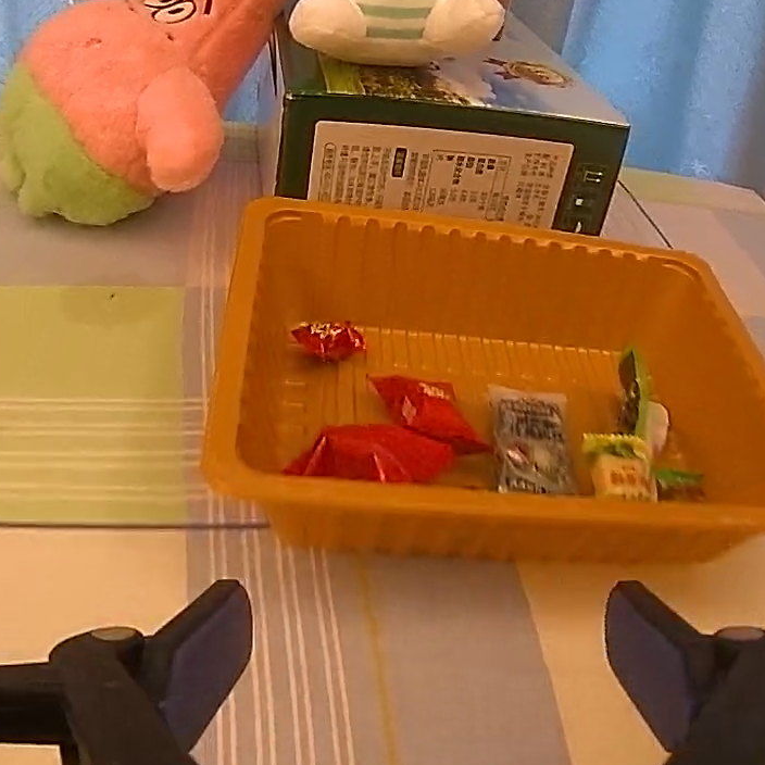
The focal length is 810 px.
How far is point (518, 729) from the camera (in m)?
0.300
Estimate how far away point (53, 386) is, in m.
0.380
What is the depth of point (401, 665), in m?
0.312
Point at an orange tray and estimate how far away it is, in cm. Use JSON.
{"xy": [474, 306], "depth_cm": 45.9}
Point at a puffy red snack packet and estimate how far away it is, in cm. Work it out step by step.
Pixel: (329, 341)
Endpoints: (298, 342), (365, 339)
Span in the image = sqrt((365 - 298)^2 + (342 - 339)^2) = 67 px
Real span: about 3.5 cm
Depth = focal length * real span / span in the image = 810 * 3.5 / 67 = 42.3 cm
